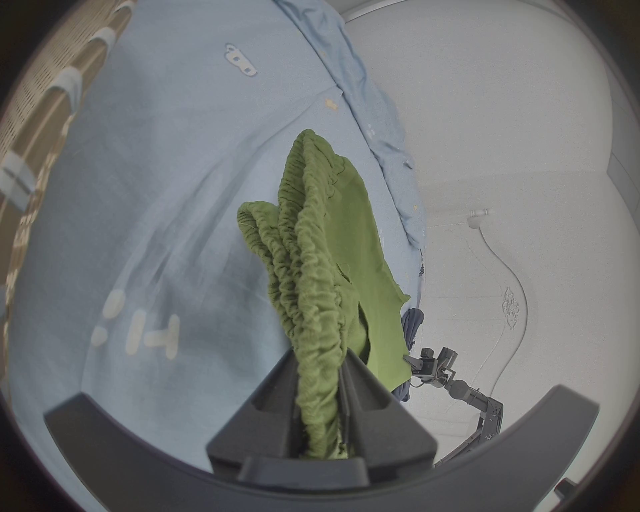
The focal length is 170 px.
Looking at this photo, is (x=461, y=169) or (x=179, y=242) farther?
(x=461, y=169)

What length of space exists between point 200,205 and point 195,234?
2.0cm

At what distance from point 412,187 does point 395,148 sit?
201 mm

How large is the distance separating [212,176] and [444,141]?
1705 mm

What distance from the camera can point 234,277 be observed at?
0.379ft

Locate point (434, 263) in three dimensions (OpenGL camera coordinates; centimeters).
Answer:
(74.5, -4.9, -100.1)

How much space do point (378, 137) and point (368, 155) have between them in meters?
0.08

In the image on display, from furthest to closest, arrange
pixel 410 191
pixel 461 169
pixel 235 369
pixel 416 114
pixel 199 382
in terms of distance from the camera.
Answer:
pixel 461 169
pixel 416 114
pixel 410 191
pixel 235 369
pixel 199 382

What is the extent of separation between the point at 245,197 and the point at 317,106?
0.22m

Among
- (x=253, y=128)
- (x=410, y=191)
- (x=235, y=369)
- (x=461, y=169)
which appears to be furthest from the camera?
(x=461, y=169)

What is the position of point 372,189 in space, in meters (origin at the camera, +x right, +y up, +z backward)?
(0.124, 0.156, -0.381)

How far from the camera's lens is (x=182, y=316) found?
8.3 cm

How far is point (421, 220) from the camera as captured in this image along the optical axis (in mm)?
729

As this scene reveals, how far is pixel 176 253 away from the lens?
0.08m

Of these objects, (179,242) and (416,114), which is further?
(416,114)

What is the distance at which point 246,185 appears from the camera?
126 millimetres

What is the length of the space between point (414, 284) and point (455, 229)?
0.60m

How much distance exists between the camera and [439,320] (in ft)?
2.65

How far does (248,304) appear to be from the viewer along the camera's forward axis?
0.404 feet

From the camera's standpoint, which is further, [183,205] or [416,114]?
[416,114]

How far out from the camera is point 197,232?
0.311 ft

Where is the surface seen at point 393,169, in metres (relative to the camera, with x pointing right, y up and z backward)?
(0.227, 0.268, -0.478)

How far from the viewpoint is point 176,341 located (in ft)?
0.25
